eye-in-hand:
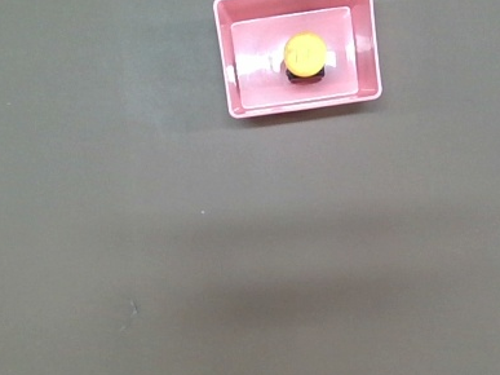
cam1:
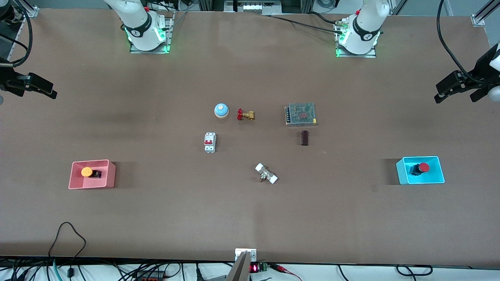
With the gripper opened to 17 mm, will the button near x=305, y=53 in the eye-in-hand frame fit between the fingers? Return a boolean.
false

